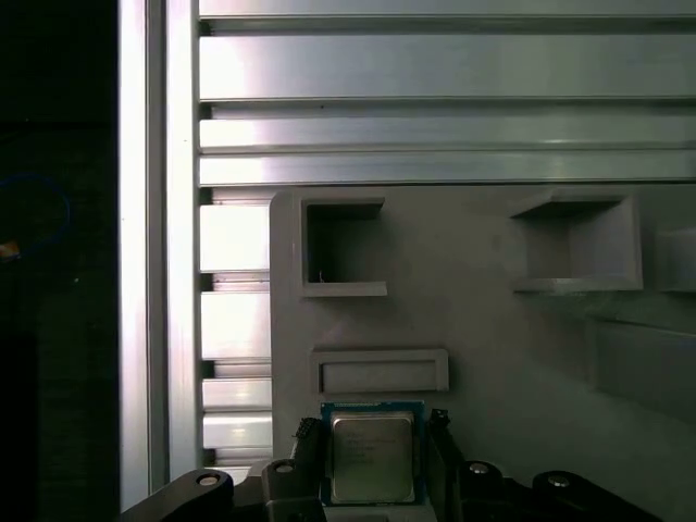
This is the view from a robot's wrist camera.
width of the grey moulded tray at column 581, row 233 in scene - 0.047 m
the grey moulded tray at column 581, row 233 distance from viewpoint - 0.183 m
